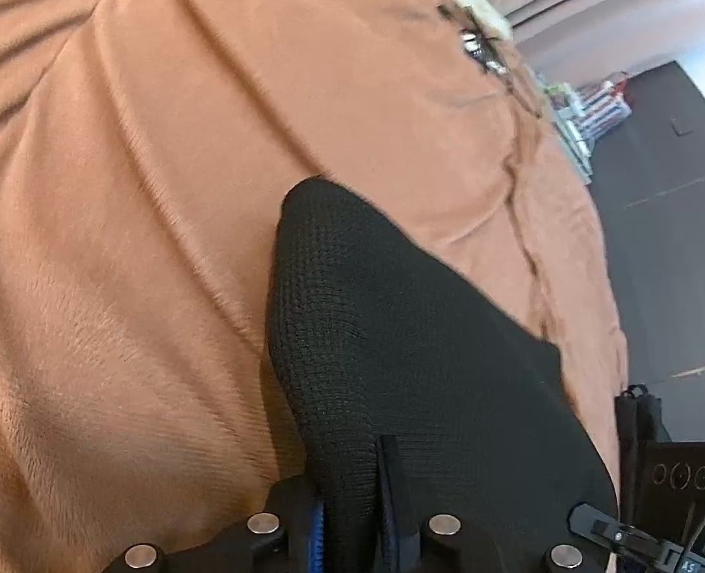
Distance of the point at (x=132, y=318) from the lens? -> Approximately 10.0 cm.
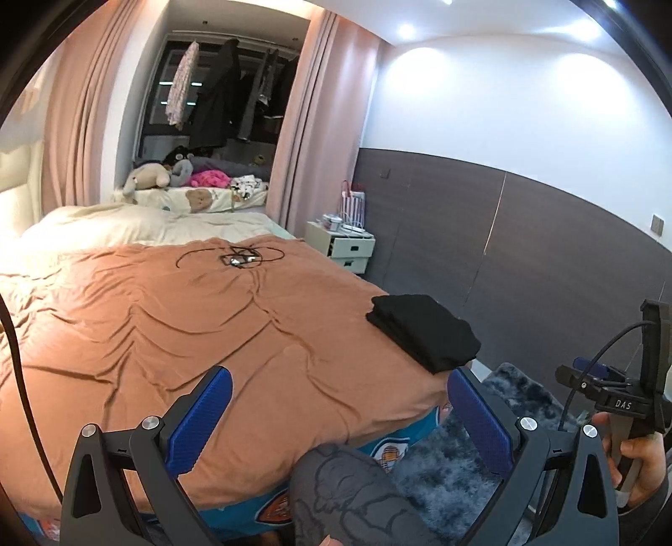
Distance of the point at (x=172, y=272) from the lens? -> Approximately 73.9 cm.
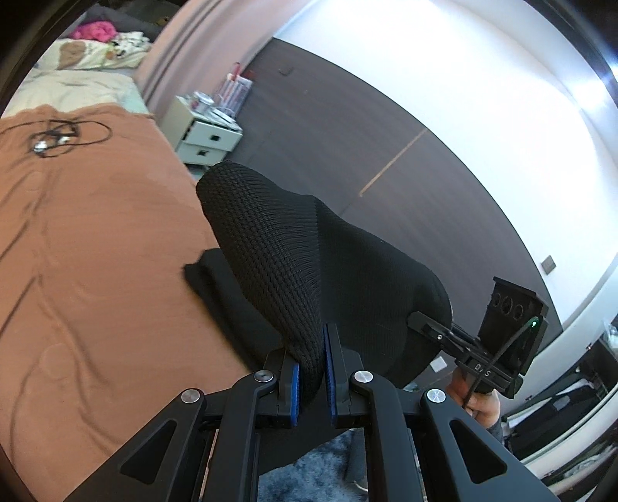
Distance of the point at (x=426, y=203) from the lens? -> Approximately 99.1 cm.
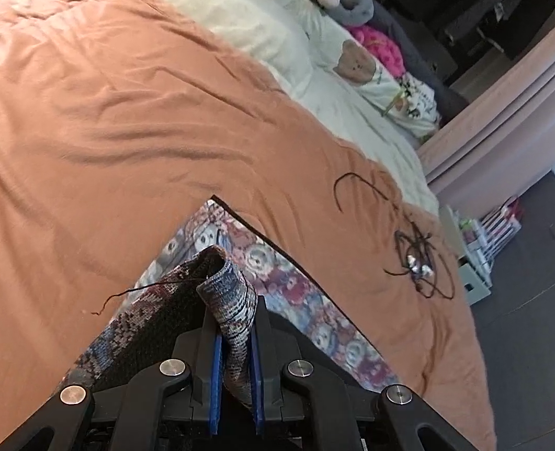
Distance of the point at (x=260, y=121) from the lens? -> Approximately 50.0 cm.
